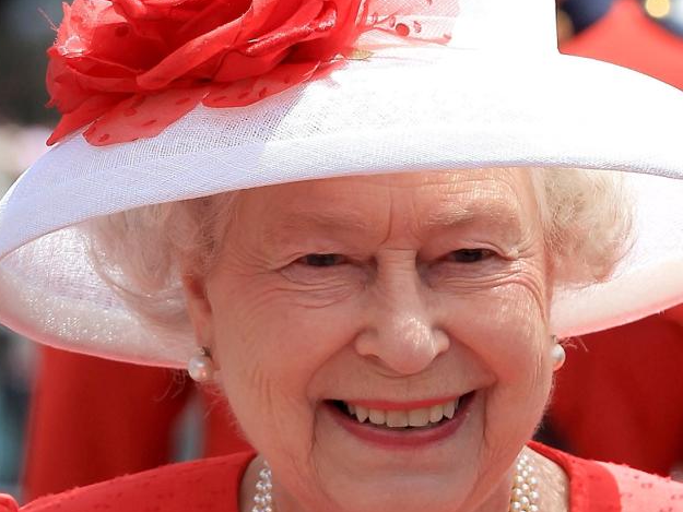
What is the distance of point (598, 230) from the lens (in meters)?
4.42

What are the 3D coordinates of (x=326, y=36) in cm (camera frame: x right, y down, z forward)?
(-1, -20, 395)

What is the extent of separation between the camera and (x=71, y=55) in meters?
4.06

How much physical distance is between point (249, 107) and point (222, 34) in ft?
0.23

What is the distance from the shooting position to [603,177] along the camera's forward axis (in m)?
4.39

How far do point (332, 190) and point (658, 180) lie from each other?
2.44 feet

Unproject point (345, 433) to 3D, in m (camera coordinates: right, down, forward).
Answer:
(0.00, 0.16, 4.03)

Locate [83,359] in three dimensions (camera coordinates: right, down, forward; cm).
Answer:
(-35, 14, 599)

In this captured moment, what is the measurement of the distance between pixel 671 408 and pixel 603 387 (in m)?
0.19

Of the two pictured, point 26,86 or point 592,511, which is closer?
point 592,511

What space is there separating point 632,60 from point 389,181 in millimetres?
2102

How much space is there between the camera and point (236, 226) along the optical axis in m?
4.17

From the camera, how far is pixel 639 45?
6.11 m

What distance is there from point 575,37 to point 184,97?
2.21 metres

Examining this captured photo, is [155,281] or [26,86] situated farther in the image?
[26,86]

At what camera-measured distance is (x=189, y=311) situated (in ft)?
14.6

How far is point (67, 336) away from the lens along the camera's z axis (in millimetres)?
4798

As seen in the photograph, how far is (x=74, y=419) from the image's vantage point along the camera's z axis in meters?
6.01

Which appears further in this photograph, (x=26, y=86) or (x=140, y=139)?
(x=26, y=86)

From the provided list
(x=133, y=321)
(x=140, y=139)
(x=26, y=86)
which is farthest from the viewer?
(x=26, y=86)

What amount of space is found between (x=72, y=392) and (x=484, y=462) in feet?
6.58

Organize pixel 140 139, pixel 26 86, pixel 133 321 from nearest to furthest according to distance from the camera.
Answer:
1. pixel 140 139
2. pixel 133 321
3. pixel 26 86

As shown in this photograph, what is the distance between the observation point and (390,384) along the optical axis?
3.96 meters
